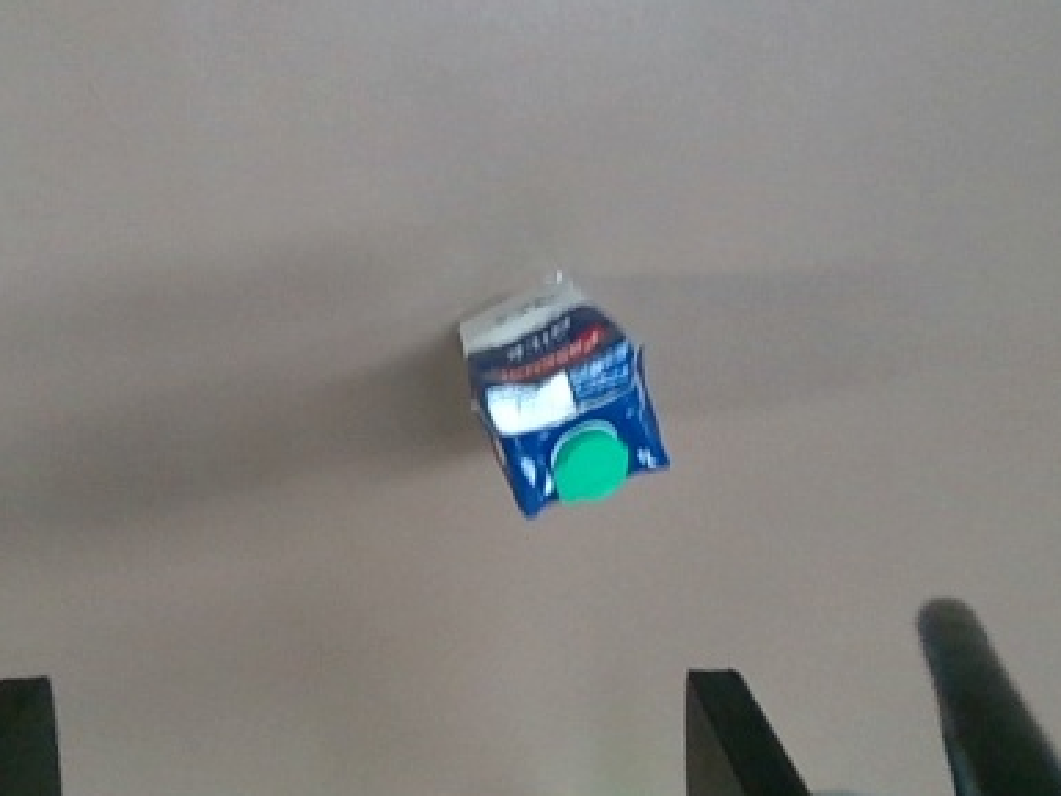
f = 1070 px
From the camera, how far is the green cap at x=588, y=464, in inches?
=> I'd estimate 18.0 inches.
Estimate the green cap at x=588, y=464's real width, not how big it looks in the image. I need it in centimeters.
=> I'd estimate 3.2 centimeters.
